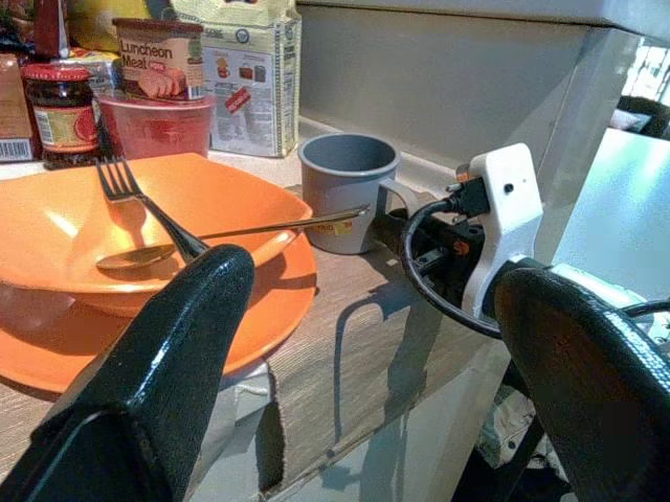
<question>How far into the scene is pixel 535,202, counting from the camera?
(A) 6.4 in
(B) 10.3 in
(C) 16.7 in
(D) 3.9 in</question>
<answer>(B)</answer>
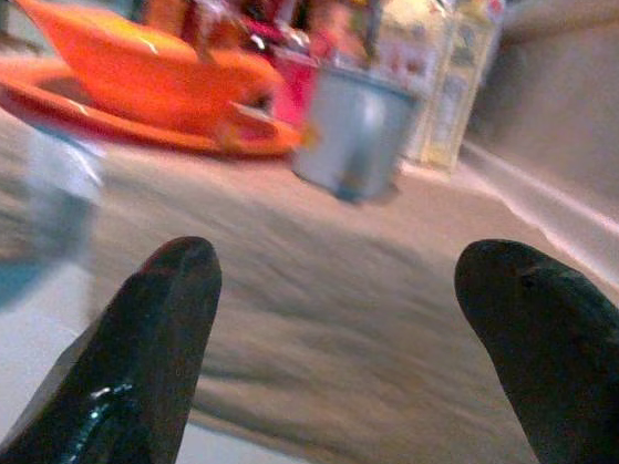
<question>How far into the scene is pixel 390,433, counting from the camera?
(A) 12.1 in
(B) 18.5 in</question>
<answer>(A)</answer>
